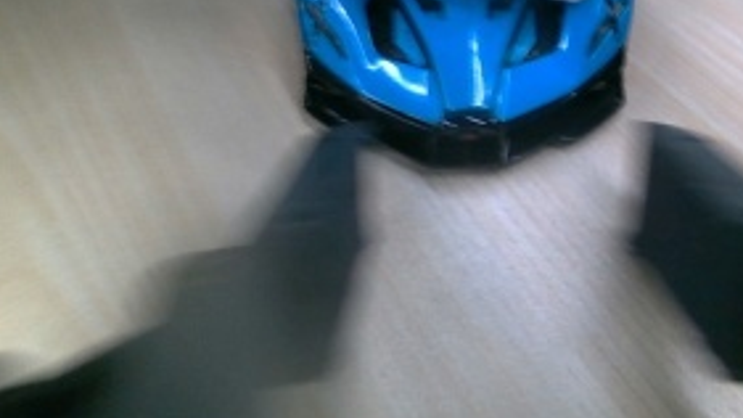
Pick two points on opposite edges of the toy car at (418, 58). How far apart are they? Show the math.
Real size ≈ 6.3 cm
Opposite edges: (306, 47), (619, 78)
Size in the image = √((619 - 306)² + (78 - 47)²) = 315 px
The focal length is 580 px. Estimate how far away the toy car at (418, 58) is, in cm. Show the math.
Distance = focal length × real size / size in the image = 580 × 6.3 / 315 = 11.6 cm
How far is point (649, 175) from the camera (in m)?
0.09
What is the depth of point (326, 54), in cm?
11.2
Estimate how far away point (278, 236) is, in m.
0.07
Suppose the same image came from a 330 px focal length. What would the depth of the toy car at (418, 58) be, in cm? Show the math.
Distance = focal length × real size / size in the image = 330 × 6.3 / 315 = 6.6 cm
